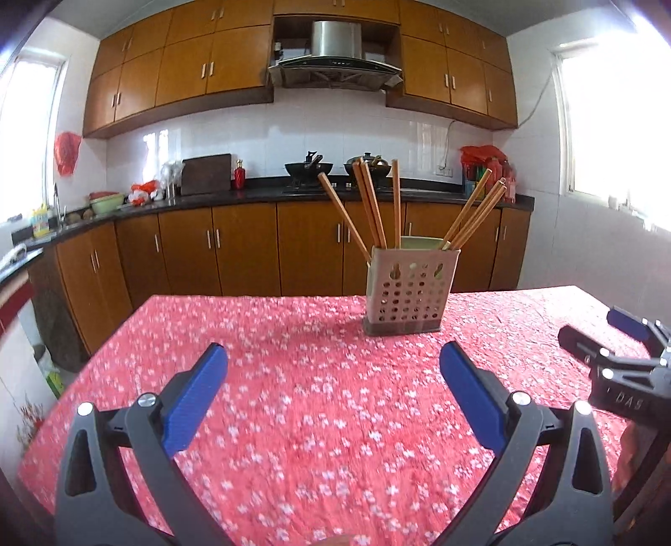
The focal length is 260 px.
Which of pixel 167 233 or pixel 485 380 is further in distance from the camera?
pixel 167 233

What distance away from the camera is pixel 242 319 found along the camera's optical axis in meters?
0.427

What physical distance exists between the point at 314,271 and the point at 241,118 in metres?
1.333

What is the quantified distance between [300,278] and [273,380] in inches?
49.89

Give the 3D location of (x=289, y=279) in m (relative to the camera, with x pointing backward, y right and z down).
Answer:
(-1.547, -0.270, 0.029)

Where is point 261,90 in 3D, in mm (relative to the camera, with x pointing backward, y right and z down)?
(-1335, -479, -1205)

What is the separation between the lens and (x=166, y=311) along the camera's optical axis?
0.430 meters

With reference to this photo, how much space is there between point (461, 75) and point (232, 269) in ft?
7.157

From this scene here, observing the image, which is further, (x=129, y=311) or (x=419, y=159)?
(x=419, y=159)

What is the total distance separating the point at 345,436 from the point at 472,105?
85.82 inches

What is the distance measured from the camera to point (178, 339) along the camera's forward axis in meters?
0.354

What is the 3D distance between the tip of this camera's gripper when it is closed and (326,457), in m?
0.156

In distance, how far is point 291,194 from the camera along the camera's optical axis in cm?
138.6

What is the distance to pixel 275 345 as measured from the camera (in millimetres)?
368

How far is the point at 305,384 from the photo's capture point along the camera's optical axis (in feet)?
0.970

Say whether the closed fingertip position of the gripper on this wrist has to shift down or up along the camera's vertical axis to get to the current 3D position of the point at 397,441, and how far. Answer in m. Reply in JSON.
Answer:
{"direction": "down", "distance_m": 0.134}

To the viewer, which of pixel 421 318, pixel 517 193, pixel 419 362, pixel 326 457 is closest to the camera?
pixel 326 457

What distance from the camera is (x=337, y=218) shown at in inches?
57.12

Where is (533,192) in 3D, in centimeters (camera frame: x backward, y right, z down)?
(-155.9, 161.7, -66.4)

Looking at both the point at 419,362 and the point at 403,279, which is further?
the point at 403,279

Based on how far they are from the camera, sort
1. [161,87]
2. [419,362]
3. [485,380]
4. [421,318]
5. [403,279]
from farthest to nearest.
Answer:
1. [161,87]
2. [421,318]
3. [403,279]
4. [419,362]
5. [485,380]

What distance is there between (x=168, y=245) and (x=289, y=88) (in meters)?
1.451

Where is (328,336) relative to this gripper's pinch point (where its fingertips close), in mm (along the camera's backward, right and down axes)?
(-265, -10, 62)

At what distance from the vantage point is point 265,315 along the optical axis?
0.445 meters

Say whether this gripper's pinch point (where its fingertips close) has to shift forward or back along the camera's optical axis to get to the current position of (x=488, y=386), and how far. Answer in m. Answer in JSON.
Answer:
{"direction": "back", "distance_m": 0.060}

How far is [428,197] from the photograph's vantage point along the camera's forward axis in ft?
4.815

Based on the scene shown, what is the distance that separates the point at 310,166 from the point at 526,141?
1.815 meters
